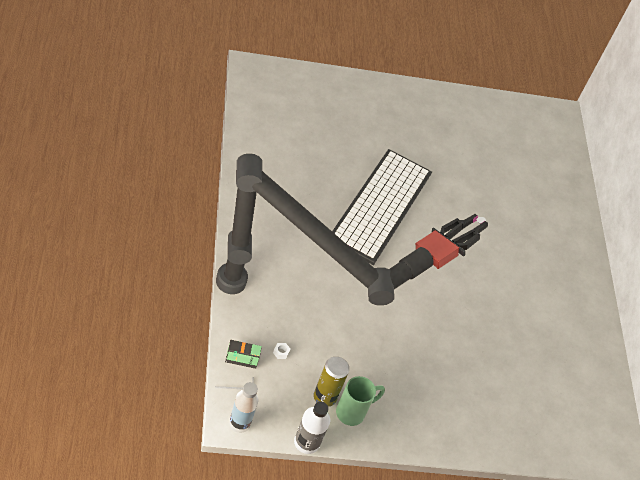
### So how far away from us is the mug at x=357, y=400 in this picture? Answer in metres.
Looks like 2.6 meters.

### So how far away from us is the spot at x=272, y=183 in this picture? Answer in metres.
Looks like 2.4 meters.

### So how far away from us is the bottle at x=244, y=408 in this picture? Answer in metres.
Looks like 2.4 meters.

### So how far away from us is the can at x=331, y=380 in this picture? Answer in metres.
Looks like 2.5 meters.

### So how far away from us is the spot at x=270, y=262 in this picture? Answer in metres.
Looks like 2.8 meters.

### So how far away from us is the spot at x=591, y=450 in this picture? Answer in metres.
Looks like 2.6 meters.

